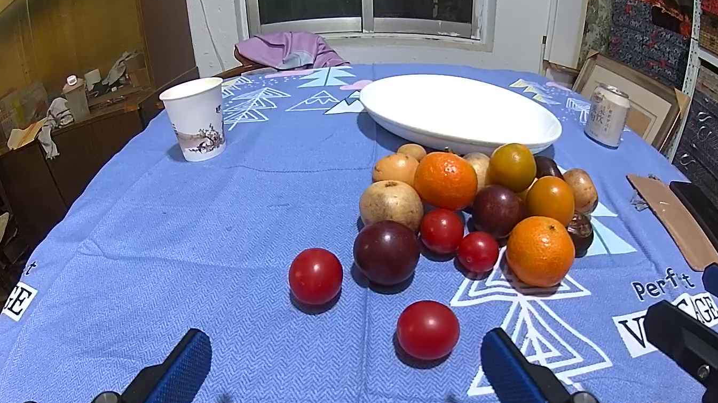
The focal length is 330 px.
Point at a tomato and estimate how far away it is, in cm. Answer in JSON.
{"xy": [428, 326], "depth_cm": 14.8}
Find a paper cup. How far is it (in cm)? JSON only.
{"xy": [194, 104], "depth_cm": 29.4}
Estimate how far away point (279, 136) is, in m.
0.372
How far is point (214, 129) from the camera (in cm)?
32.8
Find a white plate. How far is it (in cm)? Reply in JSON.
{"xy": [437, 112], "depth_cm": 40.6}
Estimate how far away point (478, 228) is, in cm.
22.1
